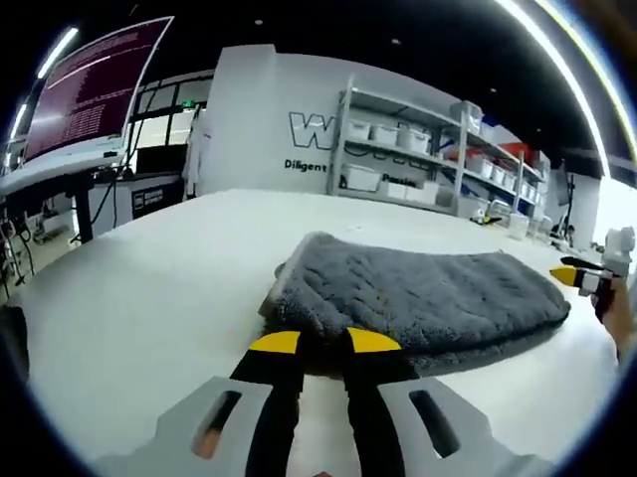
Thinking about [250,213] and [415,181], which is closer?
[250,213]

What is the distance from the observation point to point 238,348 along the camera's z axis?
0.384ft

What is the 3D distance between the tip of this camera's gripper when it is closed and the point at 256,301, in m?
0.073

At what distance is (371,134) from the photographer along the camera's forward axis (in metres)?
2.142

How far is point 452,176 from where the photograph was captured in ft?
8.599

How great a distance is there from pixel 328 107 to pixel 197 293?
277.7 centimetres

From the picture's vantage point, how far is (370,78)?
2218 millimetres

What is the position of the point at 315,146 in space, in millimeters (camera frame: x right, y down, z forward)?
(-89, -1151, 2479)

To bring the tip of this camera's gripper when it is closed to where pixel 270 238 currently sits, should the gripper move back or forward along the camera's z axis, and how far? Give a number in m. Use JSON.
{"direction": "forward", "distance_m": 0.214}

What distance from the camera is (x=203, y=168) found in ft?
7.318

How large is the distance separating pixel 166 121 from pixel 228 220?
379.9cm

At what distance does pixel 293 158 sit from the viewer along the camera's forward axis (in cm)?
249.9

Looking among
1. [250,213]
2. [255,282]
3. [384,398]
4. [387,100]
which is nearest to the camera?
[384,398]

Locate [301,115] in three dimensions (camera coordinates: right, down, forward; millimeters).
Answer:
(-265, -1543, 2332)

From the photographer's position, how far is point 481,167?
2.162 meters

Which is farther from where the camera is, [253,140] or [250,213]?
[253,140]

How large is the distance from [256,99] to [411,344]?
2836 mm

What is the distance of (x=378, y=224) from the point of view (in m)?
0.530

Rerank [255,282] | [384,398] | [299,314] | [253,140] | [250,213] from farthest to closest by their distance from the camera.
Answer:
[253,140]
[250,213]
[255,282]
[299,314]
[384,398]

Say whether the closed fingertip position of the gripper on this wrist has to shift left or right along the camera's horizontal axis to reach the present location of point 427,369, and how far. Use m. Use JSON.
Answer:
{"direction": "right", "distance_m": 0.076}

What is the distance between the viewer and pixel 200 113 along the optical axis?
6.000 feet

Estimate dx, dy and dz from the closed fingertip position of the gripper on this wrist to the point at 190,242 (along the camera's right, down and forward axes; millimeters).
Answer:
(-191, -43, 143)

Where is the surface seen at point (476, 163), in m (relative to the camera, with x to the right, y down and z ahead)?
(2.175, -1.052, 2.248)

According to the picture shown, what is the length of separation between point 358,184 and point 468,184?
6.813ft

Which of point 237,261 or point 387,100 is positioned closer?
point 237,261

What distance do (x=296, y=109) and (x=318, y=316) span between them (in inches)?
108.81

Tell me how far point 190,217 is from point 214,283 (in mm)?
291
